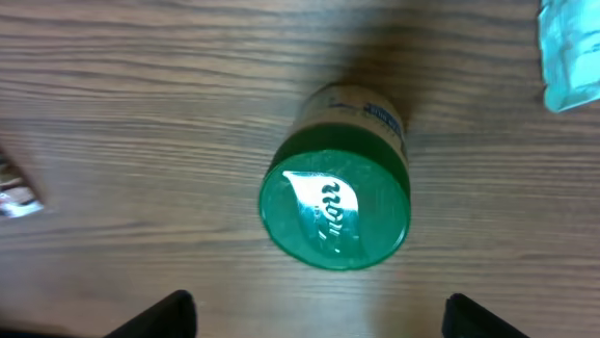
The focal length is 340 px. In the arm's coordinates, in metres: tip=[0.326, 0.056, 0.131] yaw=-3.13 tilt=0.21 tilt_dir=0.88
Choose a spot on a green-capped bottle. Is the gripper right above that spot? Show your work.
Green-capped bottle: at (333, 197)
Where the gripper would land: (340, 202)
Gap right in the image: about -0.003 m
Gap up in the image: about 0.002 m
Image right, in the arm's axes = (cos(yaw), sin(yaw)) = (cos(-3.13), sin(-3.13)) = (-1.000, -0.012)
Image up, in the arm's axes = (-sin(yaw), cos(yaw)) = (0.012, -1.000)
Move = gap right * image right + gap up * image up = -0.003 * (-1.000, -0.012) + 0.002 * (0.012, -1.000) = (0.003, -0.002) m
New position = tip + move = (0.326, 0.056) + (0.003, -0.002) = (0.329, 0.054) m
Distance to move = sqrt(0.003^2 + (-0.002)^2) = 0.004 m
Lined up (within 0.02 m)? 0.004 < 0.02, so yes
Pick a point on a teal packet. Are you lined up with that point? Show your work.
Teal packet: at (597, 32)
Where the gripper would land: (340, 202)
Gap right in the image: about 0.107 m
Gap up in the image: about 0.056 m
Image right, in the arm's axes = (cos(yaw), sin(yaw)) = (cos(-3.13), sin(-3.13)) = (-1.000, -0.012)
Image up, in the arm's axes = (-sin(yaw), cos(yaw)) = (0.012, -1.000)
Move = gap right * image right + gap up * image up = 0.107 * (-1.000, -0.012) + 0.056 * (0.012, -1.000) = (-0.106, -0.057) m
New position = tip + move = (0.326, 0.056) + (-0.106, -0.057) = (0.220, -0.001) m
Distance to move = sqrt((-0.106)^2 + (-0.057)^2) = 0.120 m
Lined up (within 0.02 m)? 0.120 >= 0.02, so no
